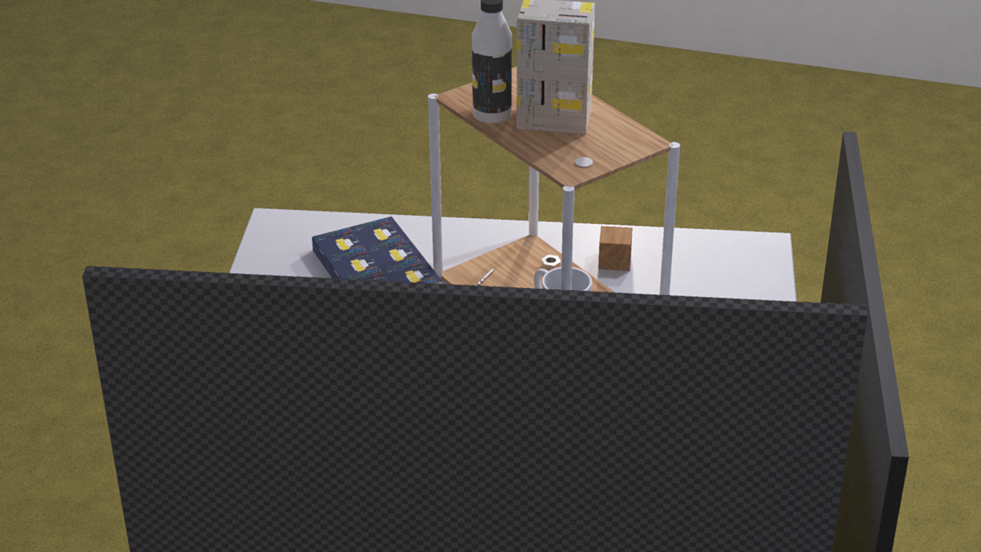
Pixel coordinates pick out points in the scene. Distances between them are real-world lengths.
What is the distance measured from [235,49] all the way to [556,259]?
2.620 metres

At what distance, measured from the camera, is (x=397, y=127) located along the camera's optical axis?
4617 mm

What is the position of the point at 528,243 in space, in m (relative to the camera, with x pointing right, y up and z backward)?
(0.060, 0.051, -2.659)

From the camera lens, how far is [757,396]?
194.7 centimetres

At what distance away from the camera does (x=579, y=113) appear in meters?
2.311

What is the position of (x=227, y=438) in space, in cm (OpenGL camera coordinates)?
(-31.7, -19.6, -205.9)

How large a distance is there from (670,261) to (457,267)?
363 mm

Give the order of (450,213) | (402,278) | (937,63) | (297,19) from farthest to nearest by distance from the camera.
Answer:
(297,19) > (937,63) > (450,213) > (402,278)

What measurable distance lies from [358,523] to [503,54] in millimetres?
658

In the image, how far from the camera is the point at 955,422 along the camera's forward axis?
359.5 cm

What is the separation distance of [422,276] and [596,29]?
261.5cm

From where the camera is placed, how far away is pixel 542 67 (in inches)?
89.76

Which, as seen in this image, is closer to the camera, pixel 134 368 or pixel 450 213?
pixel 134 368

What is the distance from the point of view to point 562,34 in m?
2.247

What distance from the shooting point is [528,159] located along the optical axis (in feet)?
7.466

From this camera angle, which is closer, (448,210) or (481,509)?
(481,509)

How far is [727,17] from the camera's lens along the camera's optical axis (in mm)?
4889
